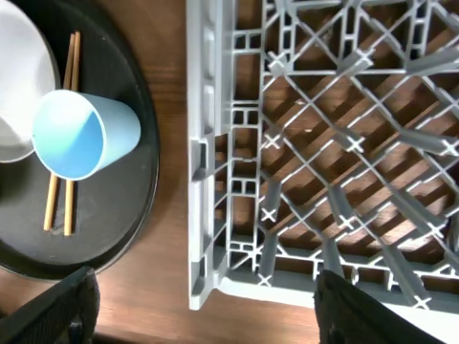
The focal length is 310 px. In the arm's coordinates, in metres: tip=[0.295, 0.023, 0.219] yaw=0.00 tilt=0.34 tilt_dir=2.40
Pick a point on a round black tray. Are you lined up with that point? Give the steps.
Round black tray: at (42, 254)
Going straight down, the gripper lands at: (264, 164)
Offset right in the image ≈ -0.292 m
Offset up in the image ≈ -0.142 m
Image right, in the arm's axes = (cos(yaw), sin(yaw)) = (cos(0.00), sin(0.00)) = (1.000, 0.000)
Image up, in the arm's axes = (-sin(yaw), cos(yaw)) = (0.000, 1.000)
Move = offset right * image right + offset up * image up = -0.292 * (1.000, 0.000) + (-0.142) * (0.000, 1.000) = (-0.292, -0.142) m
New position = tip + move = (0.295, 0.023) + (-0.292, -0.142) = (0.003, -0.119) m
Length of the move = sqrt((-0.292)^2 + (-0.142)^2) = 0.325 m
Lined up (within 0.02 m)? 0.325 >= 0.02, so no
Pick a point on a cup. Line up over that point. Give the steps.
Cup: at (87, 129)
Going straight down, the gripper lands at: (264, 164)
Offset right in the image ≈ -0.179 m
Offset up in the image ≈ 0.032 m
Image right, in the arm's axes = (cos(yaw), sin(yaw)) = (cos(0.00), sin(0.00)) = (1.000, 0.000)
Image up, in the arm's axes = (-sin(yaw), cos(yaw)) = (0.000, 1.000)
Move = offset right * image right + offset up * image up = -0.179 * (1.000, 0.000) + 0.032 * (0.000, 1.000) = (-0.179, 0.032) m
New position = tip + move = (0.295, 0.023) + (-0.179, 0.032) = (0.116, 0.055) m
Length of the move = sqrt((-0.179)^2 + 0.032^2) = 0.182 m
Lined up to begin with (within 0.02 m)? 0.182 >= 0.02, so no
